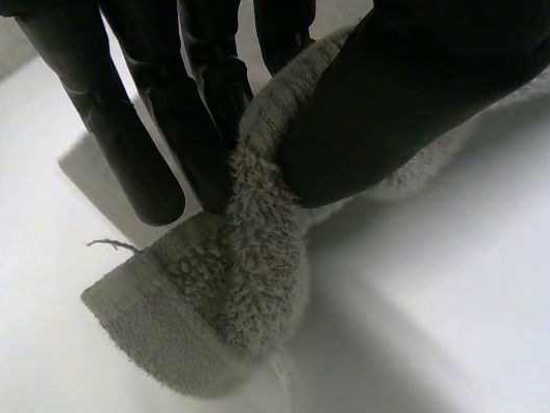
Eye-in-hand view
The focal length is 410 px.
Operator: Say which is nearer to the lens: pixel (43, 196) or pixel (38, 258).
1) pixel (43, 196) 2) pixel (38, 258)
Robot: 2
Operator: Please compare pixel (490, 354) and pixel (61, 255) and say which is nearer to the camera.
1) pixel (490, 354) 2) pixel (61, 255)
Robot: 1
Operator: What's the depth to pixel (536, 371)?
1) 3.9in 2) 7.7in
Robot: 2
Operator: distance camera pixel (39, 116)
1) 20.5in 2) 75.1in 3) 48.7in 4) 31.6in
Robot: 1
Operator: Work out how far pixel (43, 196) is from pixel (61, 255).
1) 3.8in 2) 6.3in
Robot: 1
